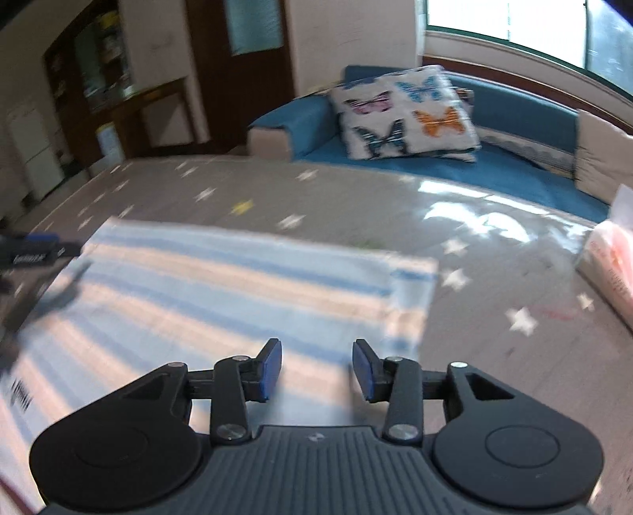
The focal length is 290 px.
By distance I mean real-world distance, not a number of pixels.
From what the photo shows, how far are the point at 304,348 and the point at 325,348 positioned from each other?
0.015 metres

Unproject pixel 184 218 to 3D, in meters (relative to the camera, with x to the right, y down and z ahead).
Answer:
(-0.169, -0.073, 0.351)

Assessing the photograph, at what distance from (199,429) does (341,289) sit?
6.06 inches

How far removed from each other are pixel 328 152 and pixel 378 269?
43.98 inches

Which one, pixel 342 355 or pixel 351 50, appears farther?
pixel 351 50

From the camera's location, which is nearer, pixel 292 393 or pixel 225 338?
pixel 292 393

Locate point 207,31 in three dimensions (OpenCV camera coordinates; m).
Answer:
(-0.846, -1.891, 1.602)

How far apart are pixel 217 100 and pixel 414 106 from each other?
1.676 meters

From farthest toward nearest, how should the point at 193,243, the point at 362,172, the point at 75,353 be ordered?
the point at 362,172 > the point at 193,243 > the point at 75,353

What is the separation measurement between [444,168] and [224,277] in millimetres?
1160

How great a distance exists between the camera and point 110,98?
1.611 m

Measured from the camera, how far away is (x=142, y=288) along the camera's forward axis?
262 mm

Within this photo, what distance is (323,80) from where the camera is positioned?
5.205ft

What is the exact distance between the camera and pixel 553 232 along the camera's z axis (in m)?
0.283

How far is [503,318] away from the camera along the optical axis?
208mm

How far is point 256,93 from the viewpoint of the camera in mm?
1927

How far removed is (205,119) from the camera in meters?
2.053

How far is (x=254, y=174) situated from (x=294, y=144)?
77.8 cm

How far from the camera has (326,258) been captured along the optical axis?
274 millimetres

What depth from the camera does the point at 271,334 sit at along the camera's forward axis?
21.6cm

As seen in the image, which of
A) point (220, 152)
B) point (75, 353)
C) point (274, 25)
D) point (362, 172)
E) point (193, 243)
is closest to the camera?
point (75, 353)

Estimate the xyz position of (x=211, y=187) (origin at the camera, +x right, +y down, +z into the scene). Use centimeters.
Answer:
(-15.4, -12.9, 40.5)
